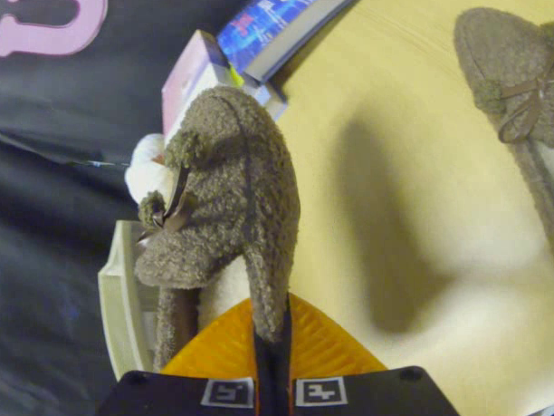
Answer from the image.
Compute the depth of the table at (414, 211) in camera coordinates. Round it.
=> 22 centimeters
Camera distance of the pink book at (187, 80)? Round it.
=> 41 centimeters
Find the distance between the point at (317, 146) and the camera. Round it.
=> 31 centimeters
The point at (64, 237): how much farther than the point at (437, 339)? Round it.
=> 53 centimeters
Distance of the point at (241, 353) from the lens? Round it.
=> 10 centimeters
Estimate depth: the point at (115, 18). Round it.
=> 51 centimeters
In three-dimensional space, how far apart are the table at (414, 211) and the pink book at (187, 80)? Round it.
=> 40 centimeters
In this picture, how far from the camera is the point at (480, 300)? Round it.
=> 16 centimeters
